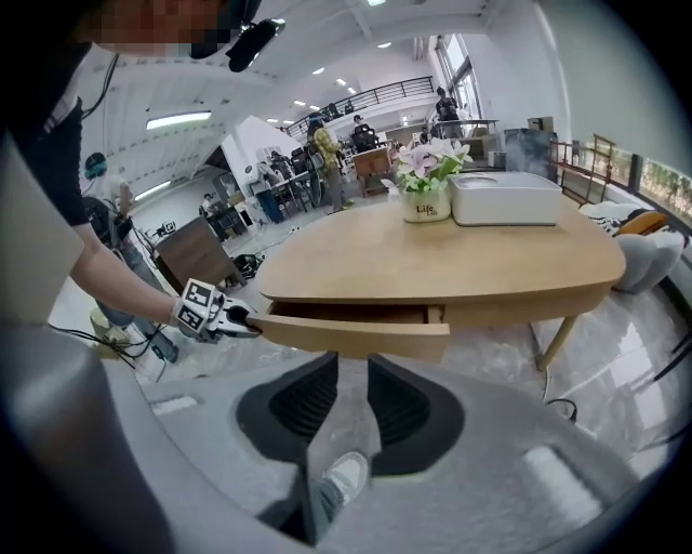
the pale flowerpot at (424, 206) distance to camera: 34.7 cm
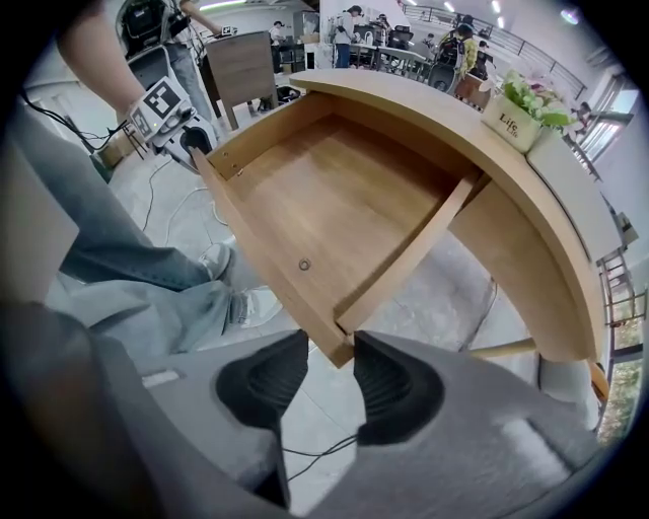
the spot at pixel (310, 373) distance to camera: 39.4 cm
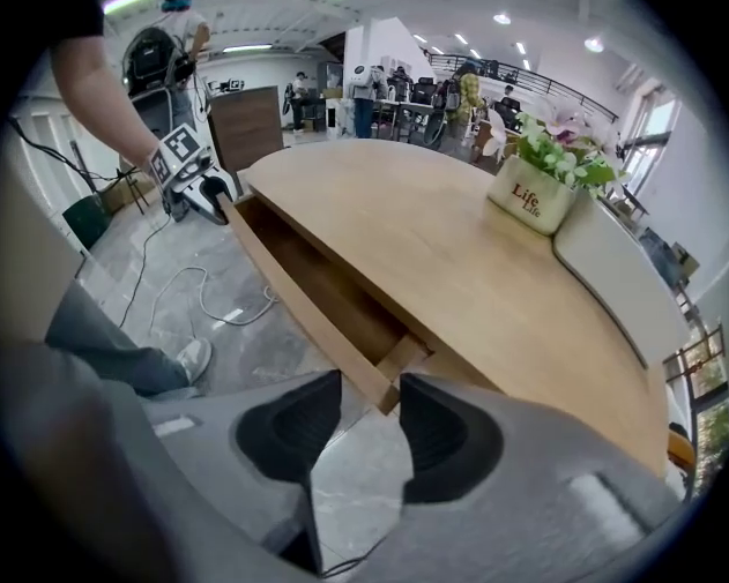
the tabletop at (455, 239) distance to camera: 14.2 cm
